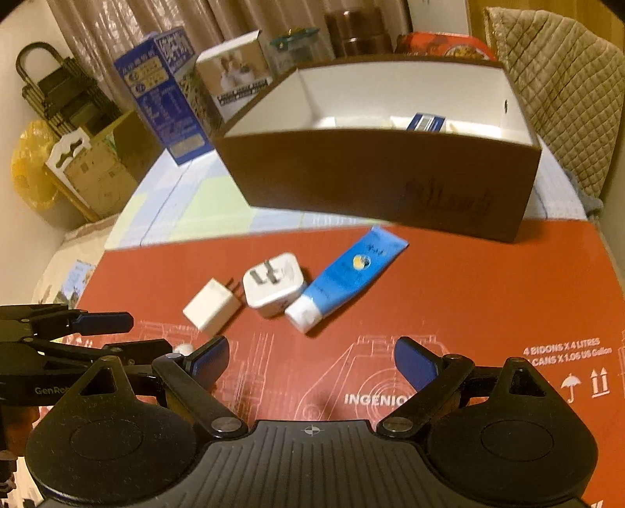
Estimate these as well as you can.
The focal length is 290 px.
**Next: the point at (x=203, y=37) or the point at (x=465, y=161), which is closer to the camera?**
the point at (x=465, y=161)

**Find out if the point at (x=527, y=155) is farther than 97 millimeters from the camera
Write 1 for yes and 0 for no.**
1

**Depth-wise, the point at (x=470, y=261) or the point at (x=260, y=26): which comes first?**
the point at (x=470, y=261)

